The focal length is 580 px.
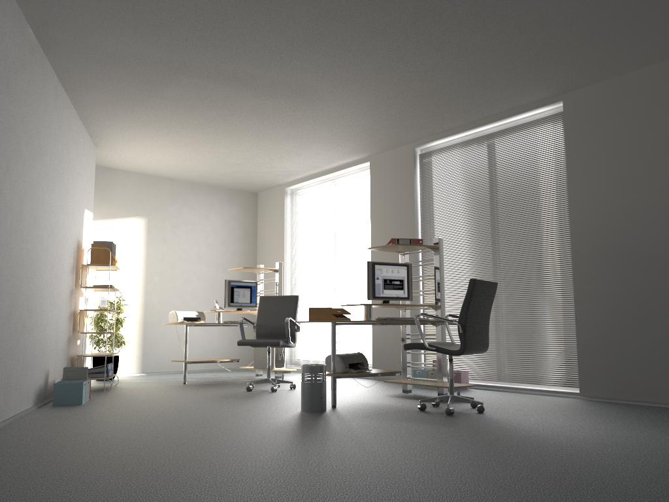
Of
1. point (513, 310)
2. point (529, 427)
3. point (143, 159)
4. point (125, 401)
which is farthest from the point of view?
point (143, 159)

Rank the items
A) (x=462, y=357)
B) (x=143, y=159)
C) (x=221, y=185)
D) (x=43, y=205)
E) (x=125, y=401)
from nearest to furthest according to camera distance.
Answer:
(x=43, y=205) < (x=125, y=401) < (x=462, y=357) < (x=143, y=159) < (x=221, y=185)

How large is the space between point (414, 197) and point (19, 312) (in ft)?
15.0

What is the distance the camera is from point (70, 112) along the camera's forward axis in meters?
5.96

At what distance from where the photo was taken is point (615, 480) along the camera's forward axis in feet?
8.41

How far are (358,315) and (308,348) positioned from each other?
1.11 meters

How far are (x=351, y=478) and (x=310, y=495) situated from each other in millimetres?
316

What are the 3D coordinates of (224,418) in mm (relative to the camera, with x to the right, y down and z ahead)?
(-831, 1261, 4376)

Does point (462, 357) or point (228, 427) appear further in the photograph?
point (462, 357)

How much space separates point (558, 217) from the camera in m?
5.84

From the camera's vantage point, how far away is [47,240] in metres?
5.19

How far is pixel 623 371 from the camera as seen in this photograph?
5168mm

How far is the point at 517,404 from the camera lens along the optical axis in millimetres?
5074

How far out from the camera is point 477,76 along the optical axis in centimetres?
542

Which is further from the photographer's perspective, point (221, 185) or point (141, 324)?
point (221, 185)

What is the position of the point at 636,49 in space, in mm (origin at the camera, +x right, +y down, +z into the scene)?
(2547, -1702, 4893)

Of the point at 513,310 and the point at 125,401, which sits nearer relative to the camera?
the point at 125,401

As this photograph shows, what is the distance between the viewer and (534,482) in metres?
2.53

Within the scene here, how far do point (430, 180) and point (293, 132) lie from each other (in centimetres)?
179

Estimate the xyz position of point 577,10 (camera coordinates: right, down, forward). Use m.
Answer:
(1.79, -1.78, 4.28)

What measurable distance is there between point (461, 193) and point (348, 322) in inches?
102

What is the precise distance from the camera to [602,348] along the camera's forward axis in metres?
5.33

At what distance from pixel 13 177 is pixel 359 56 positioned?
290 cm
